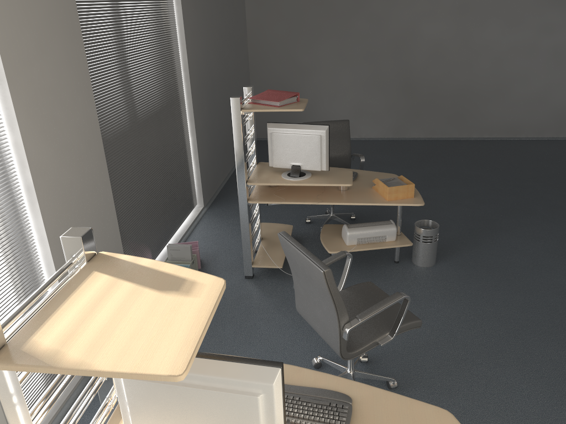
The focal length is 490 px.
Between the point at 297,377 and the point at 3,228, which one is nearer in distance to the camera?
the point at 297,377

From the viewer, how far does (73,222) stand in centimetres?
302

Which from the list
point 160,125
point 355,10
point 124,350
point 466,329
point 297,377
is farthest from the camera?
point 355,10

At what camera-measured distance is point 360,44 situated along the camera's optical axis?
767cm

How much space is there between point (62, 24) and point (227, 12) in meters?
4.09

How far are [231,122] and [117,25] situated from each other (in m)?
3.28

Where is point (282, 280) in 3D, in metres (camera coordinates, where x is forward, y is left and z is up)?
(4.22, 0.00, -0.59)

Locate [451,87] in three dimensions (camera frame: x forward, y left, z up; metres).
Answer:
(7.75, -2.67, 1.97)

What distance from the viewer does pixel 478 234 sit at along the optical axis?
487cm

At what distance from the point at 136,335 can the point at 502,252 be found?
13.4ft

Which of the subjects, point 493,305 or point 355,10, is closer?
point 493,305

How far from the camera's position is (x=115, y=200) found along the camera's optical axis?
3.70 metres

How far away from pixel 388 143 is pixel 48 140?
6.08 meters

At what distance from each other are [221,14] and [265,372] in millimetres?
5862

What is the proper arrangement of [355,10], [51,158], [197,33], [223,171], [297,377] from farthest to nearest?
[355,10] → [223,171] → [197,33] → [51,158] → [297,377]

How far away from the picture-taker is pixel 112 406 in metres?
1.81

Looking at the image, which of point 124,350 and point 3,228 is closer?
point 124,350

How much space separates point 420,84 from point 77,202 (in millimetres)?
6193

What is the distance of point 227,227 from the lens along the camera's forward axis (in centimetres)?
526

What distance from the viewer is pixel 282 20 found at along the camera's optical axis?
768 cm

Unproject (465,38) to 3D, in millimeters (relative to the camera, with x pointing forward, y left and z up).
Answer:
(7440, -2773, 2639)

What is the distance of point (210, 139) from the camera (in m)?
5.92

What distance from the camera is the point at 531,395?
9.58 ft
